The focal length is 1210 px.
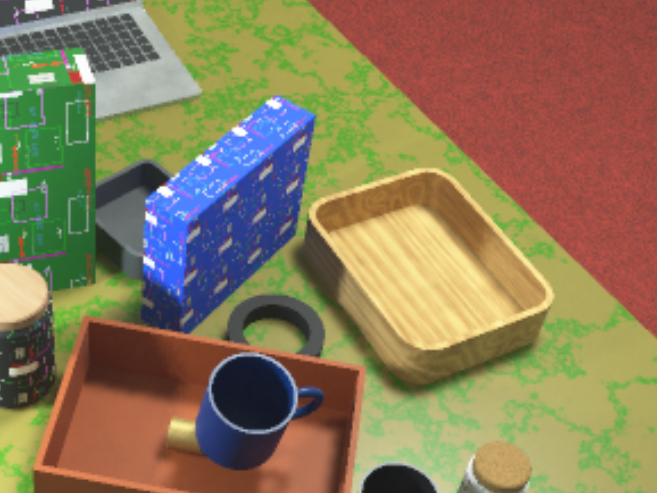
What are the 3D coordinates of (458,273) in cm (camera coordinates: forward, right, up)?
(147.7, 15.6, -3.4)

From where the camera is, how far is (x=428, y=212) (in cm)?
154.8

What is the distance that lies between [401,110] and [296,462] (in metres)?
0.621

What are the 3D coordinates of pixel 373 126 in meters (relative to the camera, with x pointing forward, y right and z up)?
(1.660, 0.060, 0.161)

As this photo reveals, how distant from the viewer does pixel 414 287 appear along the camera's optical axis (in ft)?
4.759

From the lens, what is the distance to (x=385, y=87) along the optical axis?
5.656 feet

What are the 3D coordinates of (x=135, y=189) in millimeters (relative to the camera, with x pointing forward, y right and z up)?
(1502, -240, 71)

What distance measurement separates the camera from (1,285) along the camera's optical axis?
1.179 m

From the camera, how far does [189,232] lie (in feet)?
4.017

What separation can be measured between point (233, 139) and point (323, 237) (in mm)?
173

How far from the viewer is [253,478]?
1.223 meters

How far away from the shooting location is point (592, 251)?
2897 millimetres

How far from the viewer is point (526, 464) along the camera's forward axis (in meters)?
1.171

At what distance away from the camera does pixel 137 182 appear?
1.499 meters

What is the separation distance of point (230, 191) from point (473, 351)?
329 mm
